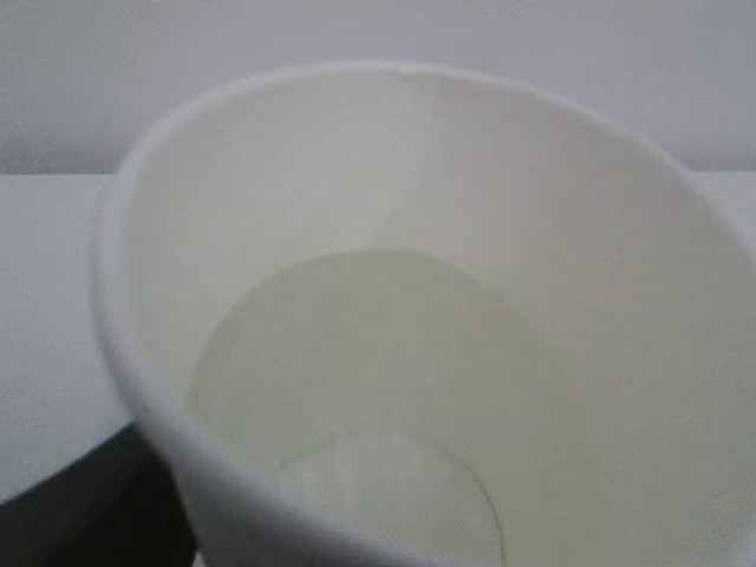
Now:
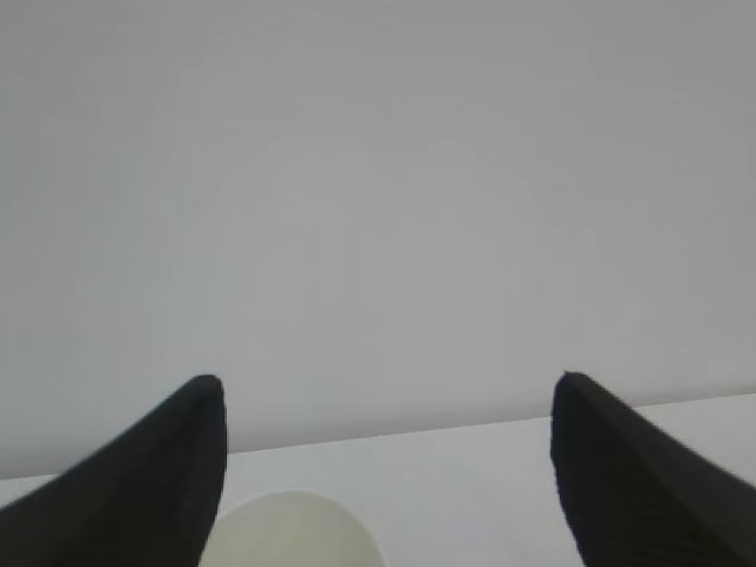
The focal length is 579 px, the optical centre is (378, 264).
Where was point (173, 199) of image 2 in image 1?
out of view
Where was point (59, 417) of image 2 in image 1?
[40, 112]
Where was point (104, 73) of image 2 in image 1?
out of view
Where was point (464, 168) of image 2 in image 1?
out of view
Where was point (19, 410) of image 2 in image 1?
out of view
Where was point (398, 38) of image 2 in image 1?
out of view
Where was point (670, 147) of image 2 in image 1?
out of view
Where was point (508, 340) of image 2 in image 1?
[710, 57]
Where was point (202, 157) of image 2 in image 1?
out of view
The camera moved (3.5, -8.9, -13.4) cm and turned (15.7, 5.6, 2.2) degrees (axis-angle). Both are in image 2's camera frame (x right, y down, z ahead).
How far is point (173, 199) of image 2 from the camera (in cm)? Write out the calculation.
Match in image 1: out of view, so can't triangulate
Estimated depth ≈ 33.9 cm
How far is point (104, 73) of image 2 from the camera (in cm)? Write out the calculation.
Match in image 1: out of view, so can't triangulate
Estimated depth ≈ 29.7 cm
